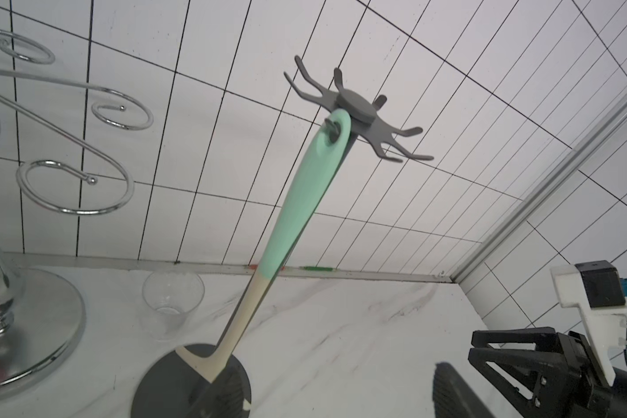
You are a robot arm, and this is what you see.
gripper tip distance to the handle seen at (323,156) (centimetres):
10.3
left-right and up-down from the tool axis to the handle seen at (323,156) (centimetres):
left 0.5, up 3.7
